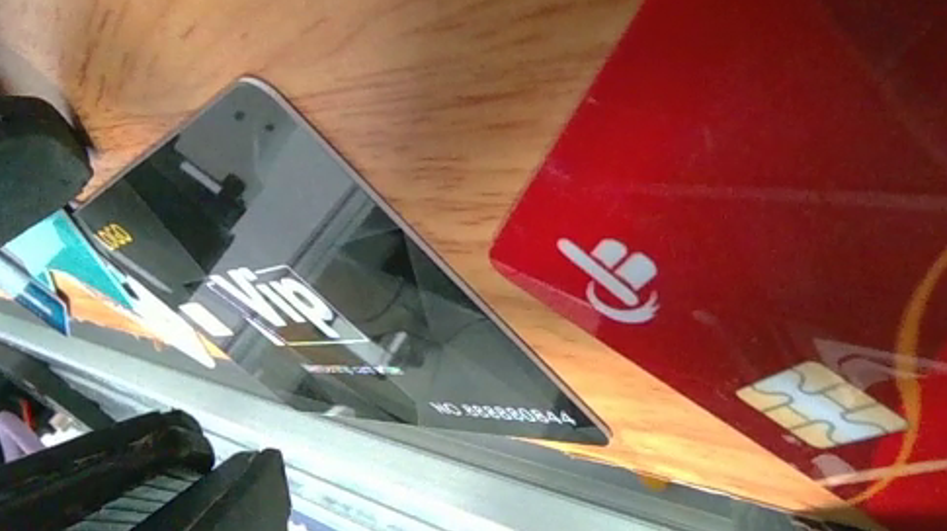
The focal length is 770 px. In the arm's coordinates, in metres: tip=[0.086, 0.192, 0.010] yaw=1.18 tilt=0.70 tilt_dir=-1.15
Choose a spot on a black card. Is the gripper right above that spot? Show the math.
Black card: pixel (258, 252)
Going straight down, the gripper lands at: (533, 445)
Offset right in the image ≈ -0.040 m
Offset up in the image ≈ 0.017 m
Image right, in the arm's axes = (cos(yaw), sin(yaw)) = (cos(1.18), sin(1.18)) = (0.381, 0.925)
Image up, in the arm's axes = (-sin(yaw), cos(yaw)) = (-0.925, 0.381)
Move = offset right × image right + offset up × image up = -0.040 × (0.381, 0.925) + 0.017 × (-0.925, 0.381) = (-0.031, -0.031) m
Goal = tip + move = (0.086, 0.192) + (-0.031, -0.031) = (0.055, 0.161) m
Distance to move = √((-0.031)² + (-0.031)²) = 0.044 m
Lined up (within 0.02 m)? 0.044 ≥ 0.02, so no
